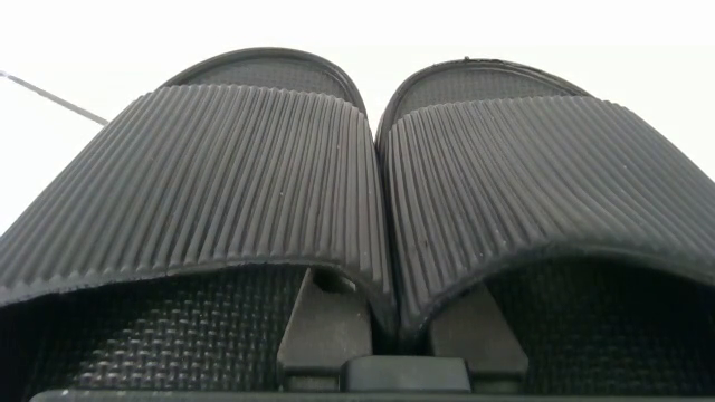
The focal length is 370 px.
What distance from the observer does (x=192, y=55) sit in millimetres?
492

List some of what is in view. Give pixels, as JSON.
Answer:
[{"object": "black slippers", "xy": [381, 190]}]
